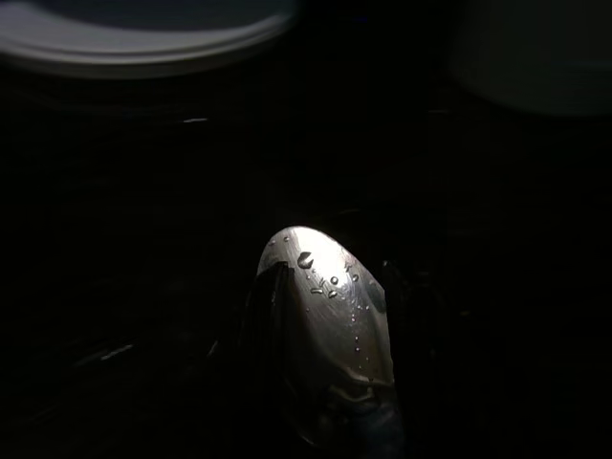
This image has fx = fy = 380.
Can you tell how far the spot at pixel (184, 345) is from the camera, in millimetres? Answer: 122
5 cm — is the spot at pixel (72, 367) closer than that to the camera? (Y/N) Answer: N.
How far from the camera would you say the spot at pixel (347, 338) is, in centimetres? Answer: 11.0
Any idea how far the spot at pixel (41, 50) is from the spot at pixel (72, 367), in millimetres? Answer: 194
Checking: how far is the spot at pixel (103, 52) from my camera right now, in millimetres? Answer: 218
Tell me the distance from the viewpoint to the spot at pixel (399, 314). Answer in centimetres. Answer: 8.8
